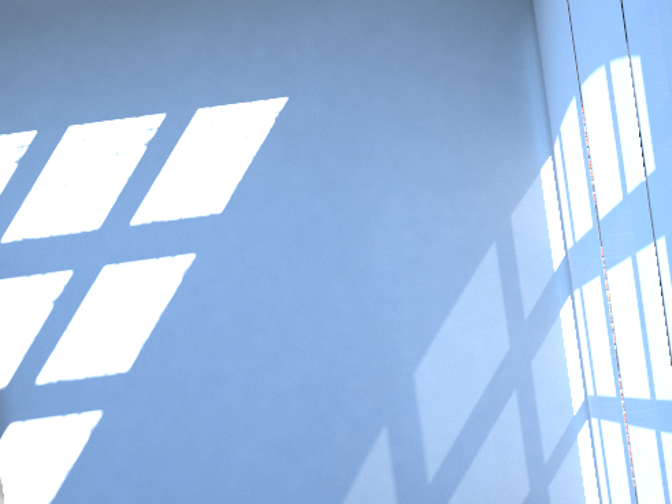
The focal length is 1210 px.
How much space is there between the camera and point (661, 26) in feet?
13.5

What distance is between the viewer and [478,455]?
716 cm

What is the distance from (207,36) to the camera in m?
7.54

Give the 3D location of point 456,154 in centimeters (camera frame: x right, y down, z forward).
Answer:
(73, -59, 736)

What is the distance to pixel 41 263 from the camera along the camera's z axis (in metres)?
7.46

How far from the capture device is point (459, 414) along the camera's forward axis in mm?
7191

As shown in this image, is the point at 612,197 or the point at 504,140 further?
the point at 504,140

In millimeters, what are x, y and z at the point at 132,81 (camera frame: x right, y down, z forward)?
(-1203, -1001, 7542)

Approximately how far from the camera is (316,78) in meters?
7.47

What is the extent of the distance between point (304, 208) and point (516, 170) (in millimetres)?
1294

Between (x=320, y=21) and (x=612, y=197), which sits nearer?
(x=612, y=197)

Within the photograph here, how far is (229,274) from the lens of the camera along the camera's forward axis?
7.38m

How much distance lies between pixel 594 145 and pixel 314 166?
7.05 ft

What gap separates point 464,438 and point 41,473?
253 cm

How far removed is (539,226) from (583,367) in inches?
35.1

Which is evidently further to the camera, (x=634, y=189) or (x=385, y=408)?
(x=385, y=408)

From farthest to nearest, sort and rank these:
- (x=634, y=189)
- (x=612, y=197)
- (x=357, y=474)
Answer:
(x=357, y=474) → (x=612, y=197) → (x=634, y=189)

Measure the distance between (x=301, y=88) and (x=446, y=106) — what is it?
875mm

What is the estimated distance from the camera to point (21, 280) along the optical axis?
7.46m

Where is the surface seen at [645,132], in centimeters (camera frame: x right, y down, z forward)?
(116, -45, 456)

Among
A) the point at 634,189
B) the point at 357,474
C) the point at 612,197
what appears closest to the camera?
the point at 634,189

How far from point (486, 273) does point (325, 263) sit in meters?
0.97

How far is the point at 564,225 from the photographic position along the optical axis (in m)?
7.14
